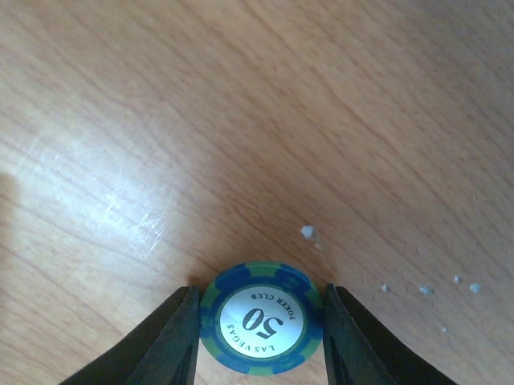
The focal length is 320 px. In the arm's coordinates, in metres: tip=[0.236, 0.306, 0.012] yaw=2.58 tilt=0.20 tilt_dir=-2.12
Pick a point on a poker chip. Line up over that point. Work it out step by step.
Poker chip: pixel (261, 309)
Going straight down, the gripper lands at: (260, 303)
Gap right in the picture ≈ 0.001 m
Gap up in the picture ≈ 0.001 m
Picture right, in the arm's axes = (cos(yaw), sin(yaw)) = (cos(2.58), sin(2.58)) = (-0.846, 0.533)
Picture up, in the arm's axes = (-sin(yaw), cos(yaw)) = (-0.533, -0.846)
Move = gap right × picture right + gap up × picture up = 0.001 × (-0.846, 0.533) + 0.001 × (-0.533, -0.846) = (-0.001, 0.000) m
New position = tip + move = (0.236, 0.306) + (-0.001, 0.000) = (0.235, 0.306) m
Length of the move = √((-0.001)² + 0.000²) = 0.001 m
Lined up before moving (within 0.02 m)? 0.001 < 0.02, so yes
